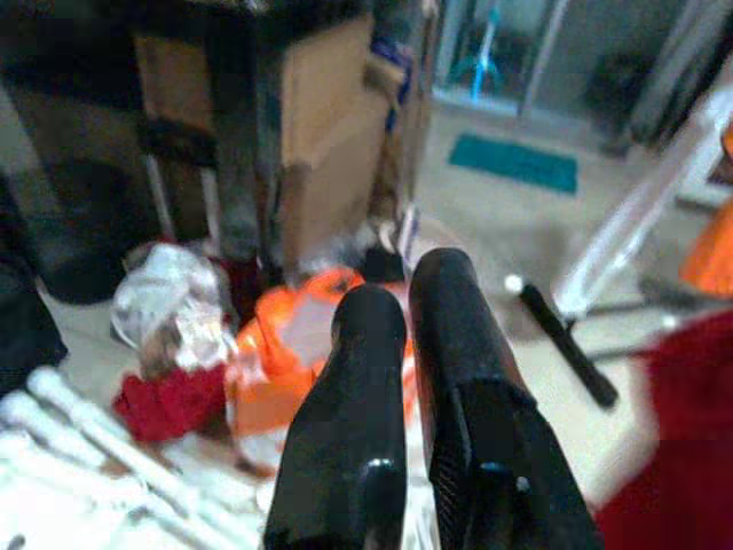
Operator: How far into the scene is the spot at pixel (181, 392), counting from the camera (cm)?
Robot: Approximately 81.5 cm.
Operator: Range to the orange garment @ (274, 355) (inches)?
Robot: Approximately 27.3 in.
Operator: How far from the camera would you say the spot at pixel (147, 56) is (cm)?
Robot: Approximately 76.0 cm.
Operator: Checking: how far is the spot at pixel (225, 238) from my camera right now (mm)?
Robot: Approximately 842 mm.
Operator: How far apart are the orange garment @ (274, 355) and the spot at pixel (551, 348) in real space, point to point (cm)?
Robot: Approximately 69.9 cm.
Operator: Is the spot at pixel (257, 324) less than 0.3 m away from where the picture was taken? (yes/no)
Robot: No.
